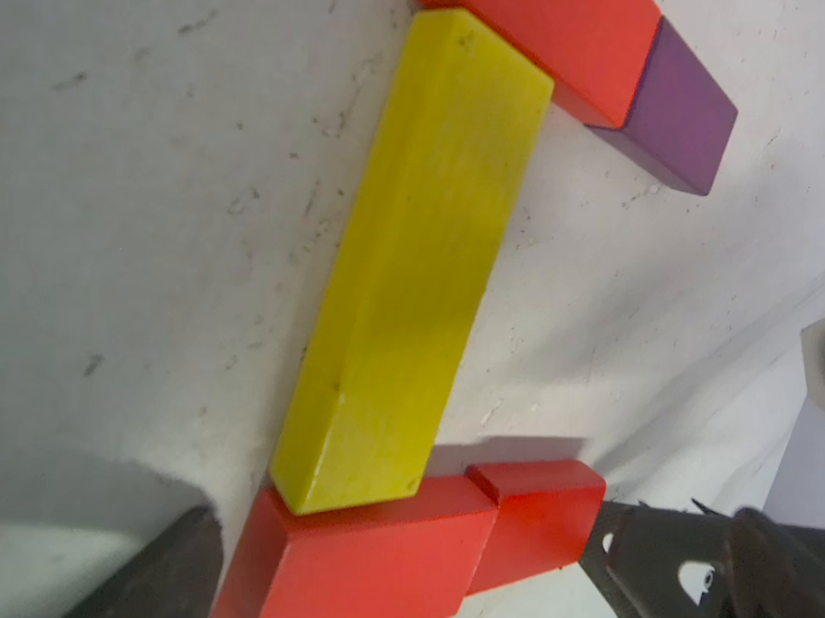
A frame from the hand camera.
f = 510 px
Figure out if the end effector must move up or down in its own image frame to point at the yellow block at x=409, y=265.
Answer:
Up
What lateral offset separates the yellow block at x=409, y=265 from the gripper's fingertips?
Answer:
0.5 inches left
After going 0.3 inches forward, am I still short of the yellow block at x=409, y=265?
Answer:
Yes
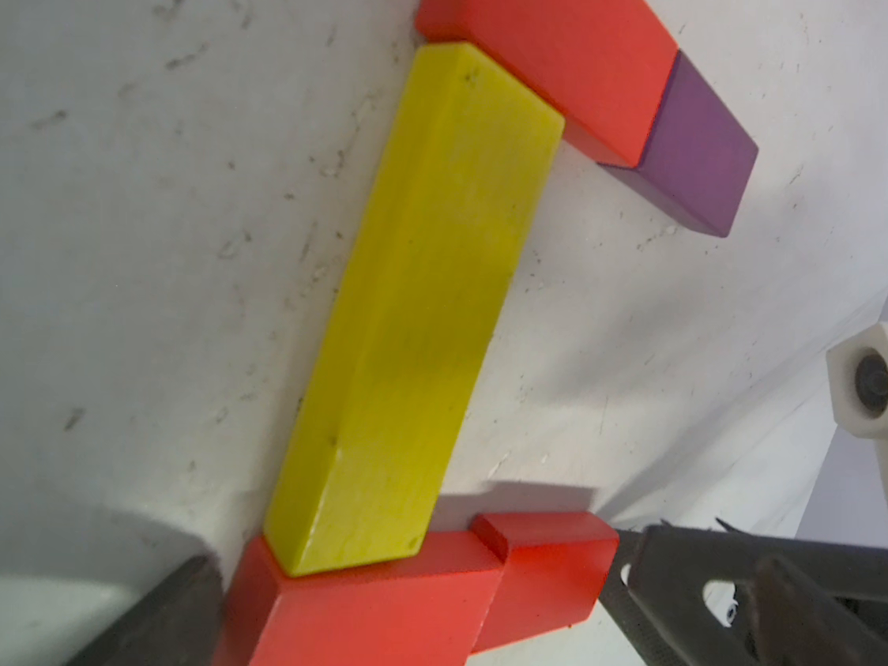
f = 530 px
Figure out if the end effector must move up or down in its own image frame to point at the long yellow block at x=428, y=296.
Answer:
Up
What lateral offset separates the long yellow block at x=428, y=296 from the gripper's fingertips?
Answer:
0.4 inches left
After going 2 inches forward, am I still short of the long yellow block at x=428, y=296?
Answer:
No
